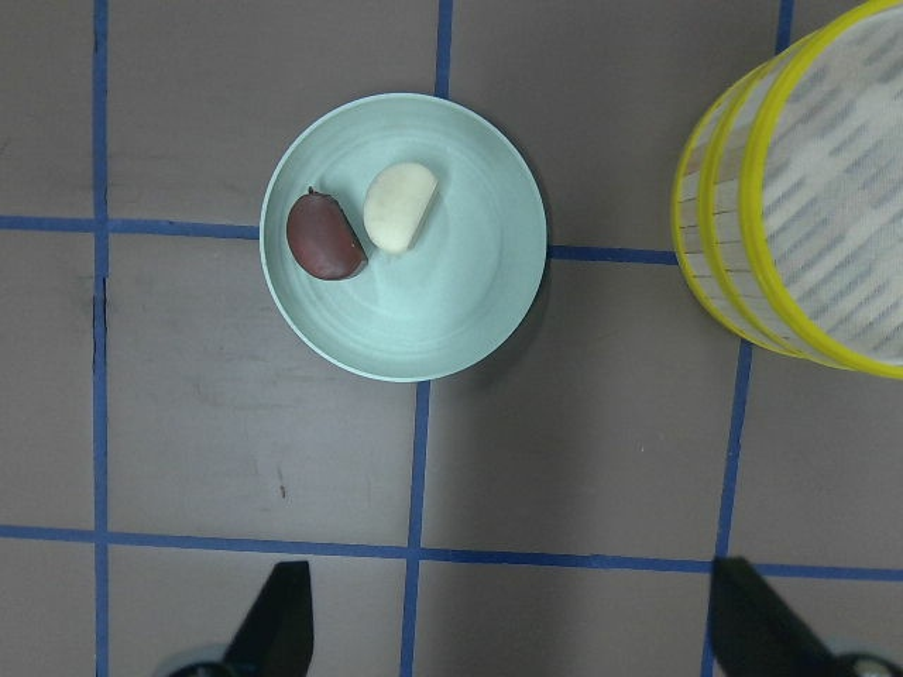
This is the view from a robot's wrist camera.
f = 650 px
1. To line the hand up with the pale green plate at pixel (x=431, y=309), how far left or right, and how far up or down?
31mm left / 46mm up
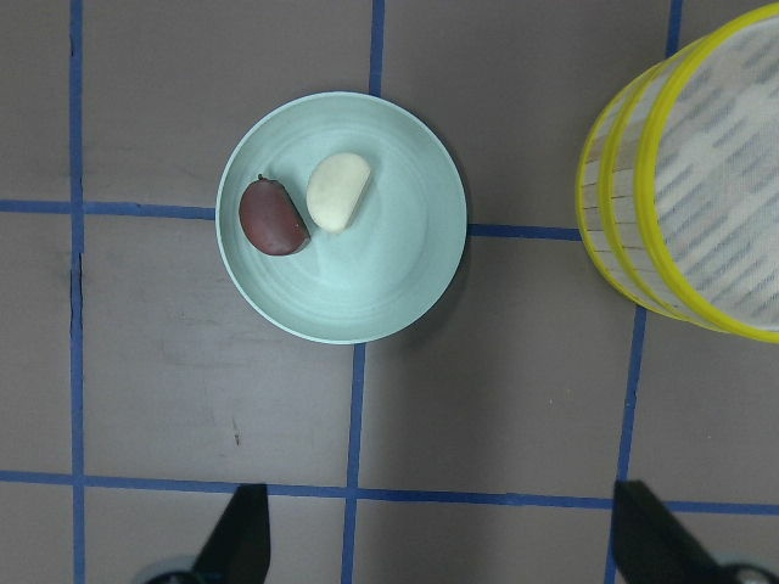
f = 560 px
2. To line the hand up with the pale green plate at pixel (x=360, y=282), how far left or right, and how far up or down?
40mm left / 33mm up
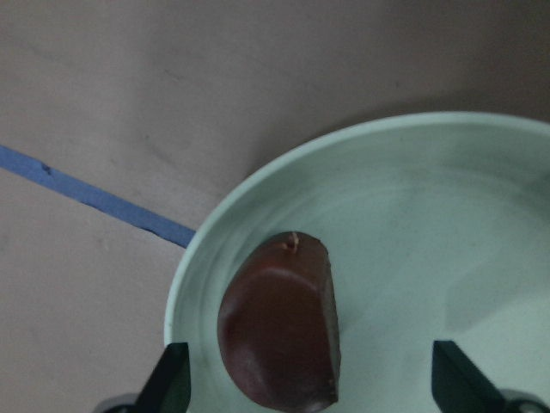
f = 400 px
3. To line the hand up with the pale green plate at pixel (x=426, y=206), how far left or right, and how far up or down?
42mm right / 59mm up
